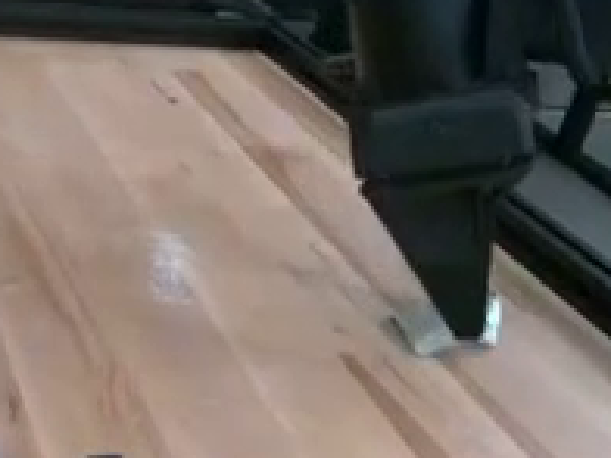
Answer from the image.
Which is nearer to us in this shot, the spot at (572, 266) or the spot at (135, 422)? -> The closer one is the spot at (135, 422).
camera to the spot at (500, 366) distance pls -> It's roughly 451 millimeters from the lens.
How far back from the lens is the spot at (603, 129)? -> Depth: 3670 millimeters.
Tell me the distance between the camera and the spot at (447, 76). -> 401 millimeters, roughly.
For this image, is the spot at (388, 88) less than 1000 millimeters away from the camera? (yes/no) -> yes
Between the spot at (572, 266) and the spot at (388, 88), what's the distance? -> roughly 171 millimeters
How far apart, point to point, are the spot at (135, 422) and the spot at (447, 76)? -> Somewhere around 171 millimeters.
